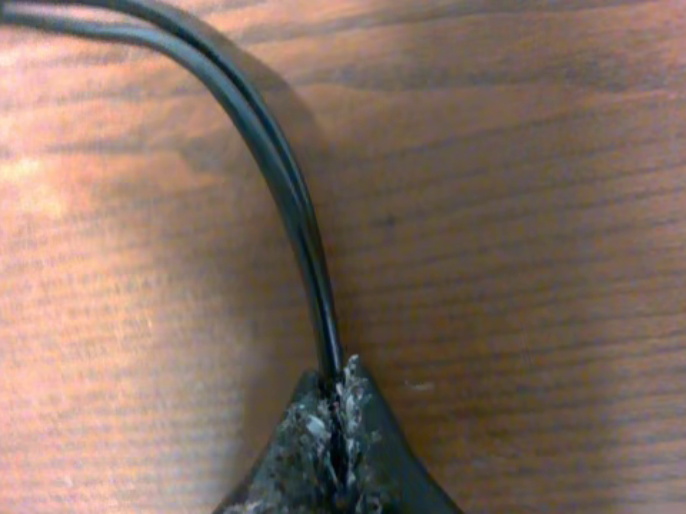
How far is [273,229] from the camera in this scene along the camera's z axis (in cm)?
10.8

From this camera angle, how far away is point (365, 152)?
107 millimetres

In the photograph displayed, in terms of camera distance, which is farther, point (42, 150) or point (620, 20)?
point (42, 150)

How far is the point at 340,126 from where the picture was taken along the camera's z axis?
109mm

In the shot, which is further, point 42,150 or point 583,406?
point 42,150

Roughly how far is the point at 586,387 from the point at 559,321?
13 mm

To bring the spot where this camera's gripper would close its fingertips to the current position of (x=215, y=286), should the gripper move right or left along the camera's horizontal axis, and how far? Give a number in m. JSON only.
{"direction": "left", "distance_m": 0.028}

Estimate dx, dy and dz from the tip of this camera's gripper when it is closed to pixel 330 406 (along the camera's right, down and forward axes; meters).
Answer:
(0.000, -0.004, 0.001)

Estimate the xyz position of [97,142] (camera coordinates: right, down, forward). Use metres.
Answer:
(-0.066, -0.031, 0.122)

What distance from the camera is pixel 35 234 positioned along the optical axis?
121 millimetres

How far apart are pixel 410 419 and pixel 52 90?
12.9cm

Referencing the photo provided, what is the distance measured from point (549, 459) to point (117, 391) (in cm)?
9.6

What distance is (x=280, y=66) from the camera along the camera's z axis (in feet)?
0.378

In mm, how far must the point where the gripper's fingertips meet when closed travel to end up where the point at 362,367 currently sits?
13

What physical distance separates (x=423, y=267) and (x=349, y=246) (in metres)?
0.017

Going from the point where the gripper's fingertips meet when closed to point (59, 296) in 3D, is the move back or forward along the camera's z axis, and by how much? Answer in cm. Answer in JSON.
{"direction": "forward", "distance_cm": 2.1}

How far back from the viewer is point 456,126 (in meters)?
0.105

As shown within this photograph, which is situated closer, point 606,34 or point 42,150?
point 606,34

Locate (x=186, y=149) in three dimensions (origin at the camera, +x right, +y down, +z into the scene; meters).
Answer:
(-0.040, -0.027, 0.116)

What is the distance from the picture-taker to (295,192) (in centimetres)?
10.8

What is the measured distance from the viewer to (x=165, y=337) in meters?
0.109

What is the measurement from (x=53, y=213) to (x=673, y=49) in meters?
0.152

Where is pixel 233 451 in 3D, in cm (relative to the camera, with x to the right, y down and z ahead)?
(-2.4, 4.3, 10.2)

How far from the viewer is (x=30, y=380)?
114mm

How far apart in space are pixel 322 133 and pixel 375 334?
0.049 meters
